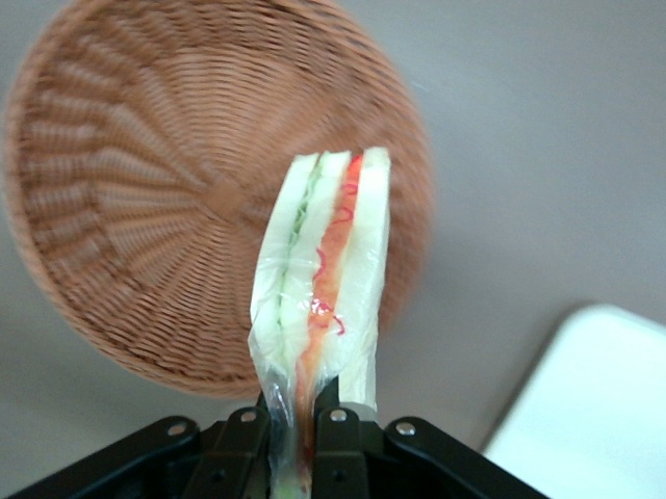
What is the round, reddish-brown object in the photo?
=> The round, reddish-brown object is a basket.
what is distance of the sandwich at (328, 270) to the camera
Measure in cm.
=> 14.2
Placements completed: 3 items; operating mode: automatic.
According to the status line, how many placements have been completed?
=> The status line reports that 3 items have been placed.
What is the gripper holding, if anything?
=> A wrapped sandwich
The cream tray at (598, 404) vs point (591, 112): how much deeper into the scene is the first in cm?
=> 5.8
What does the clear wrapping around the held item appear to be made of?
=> Thin transparent plastic
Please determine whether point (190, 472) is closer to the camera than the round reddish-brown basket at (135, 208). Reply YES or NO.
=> YES
